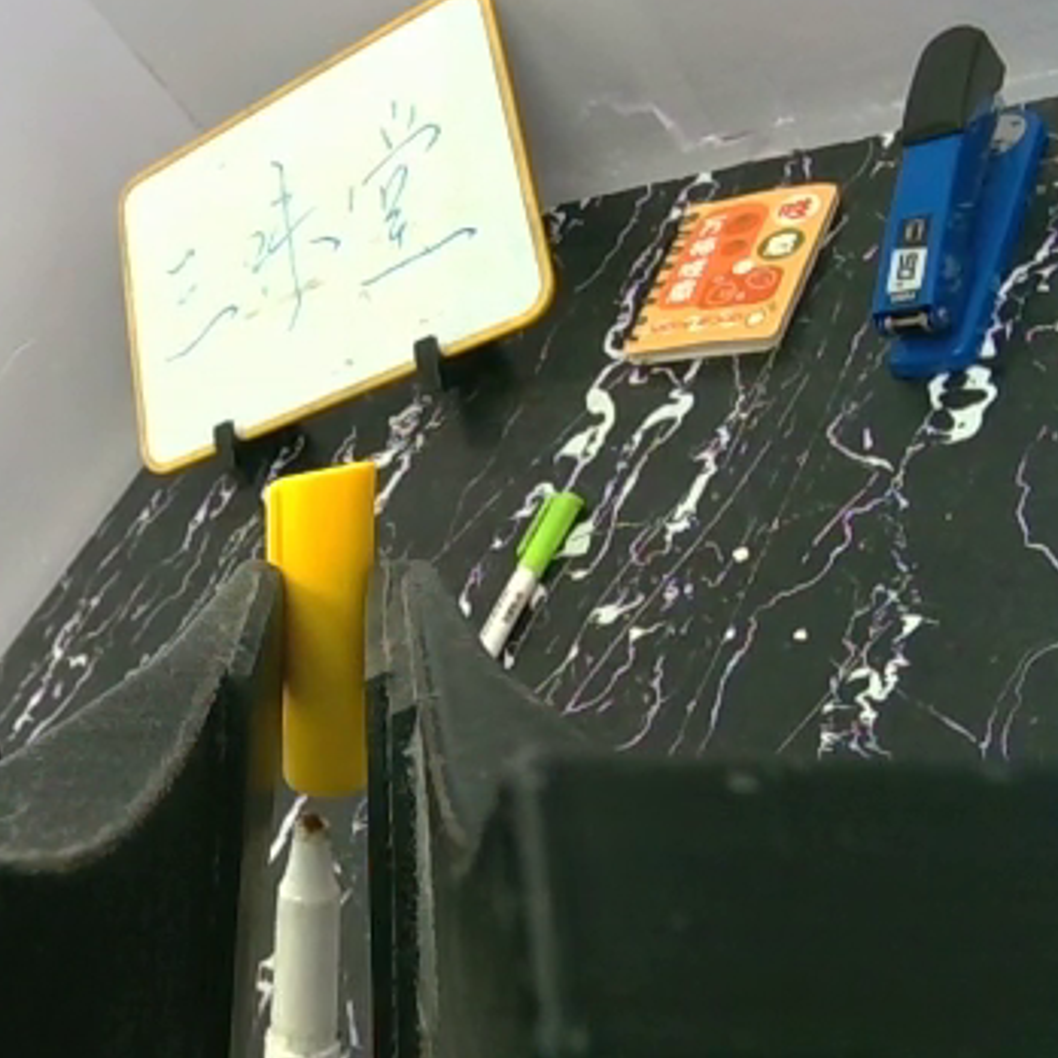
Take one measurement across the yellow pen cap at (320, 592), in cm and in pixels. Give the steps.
Real span ≈ 4.1 cm
Edge pixels: (320, 469), (320, 795)
Span in the image = 795 - 469 = 326 px
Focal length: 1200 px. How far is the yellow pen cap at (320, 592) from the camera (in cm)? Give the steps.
Depth = focal length · real span / span in the image = 1200 · 4.1 / 326 = 15.1 cm
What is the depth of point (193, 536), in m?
0.726
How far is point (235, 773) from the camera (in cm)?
9.1
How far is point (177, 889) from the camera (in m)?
0.065
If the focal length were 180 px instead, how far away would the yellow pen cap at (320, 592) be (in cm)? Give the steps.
Depth = focal length · real span / span in the image = 180 · 4.1 / 326 = 2.3 cm
